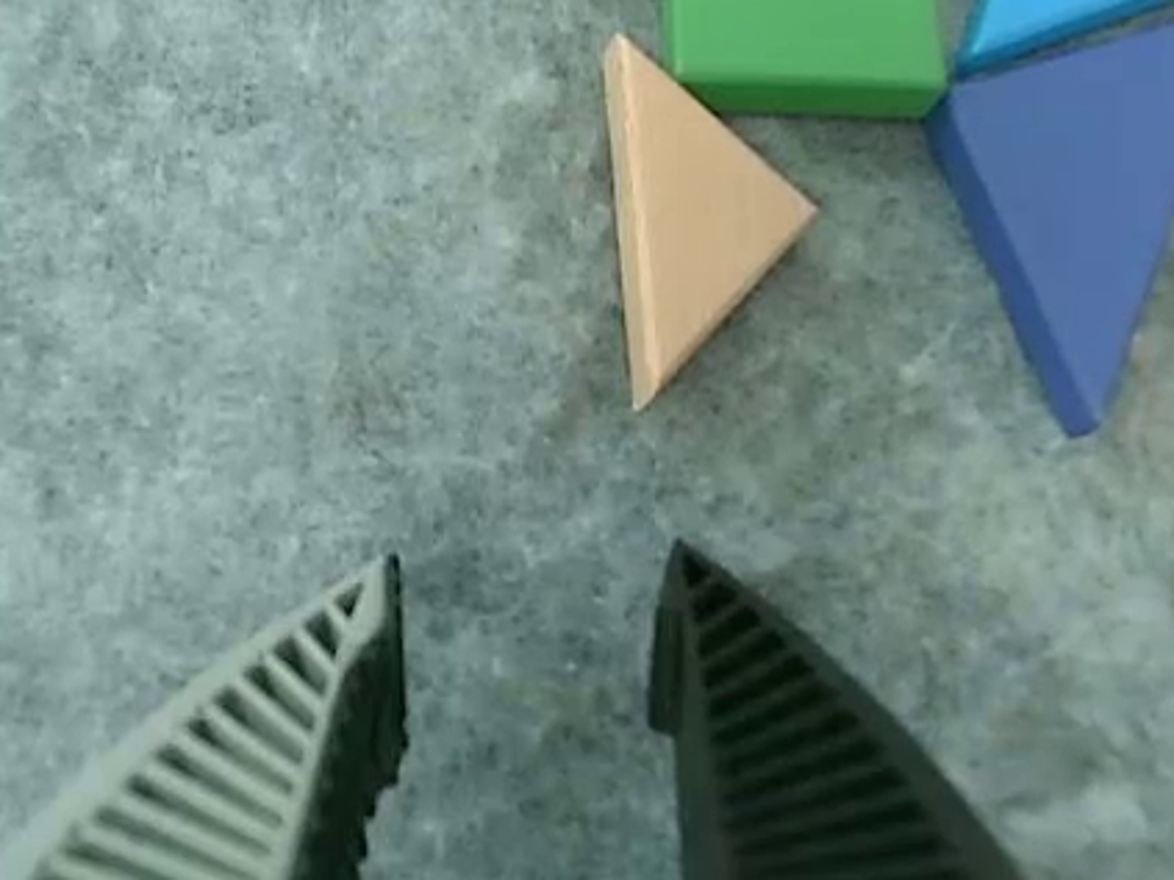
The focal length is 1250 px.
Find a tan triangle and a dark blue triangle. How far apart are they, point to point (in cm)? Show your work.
Tan triangle: at (706, 215), depth ≈ 15.3 cm
Dark blue triangle: at (1064, 154), depth ≈ 16.2 cm
Offset across the image ≈ 4.8 cm
Depth offset = 16.2 − 15.3 = 0.9 cm
Straight-line distance = √(offset across the image² + depth offset²) = √(4.8² + 0.9²) = 4.9 cm
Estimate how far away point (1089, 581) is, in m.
0.158
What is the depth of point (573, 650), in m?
0.149
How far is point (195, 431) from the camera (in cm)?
15.0
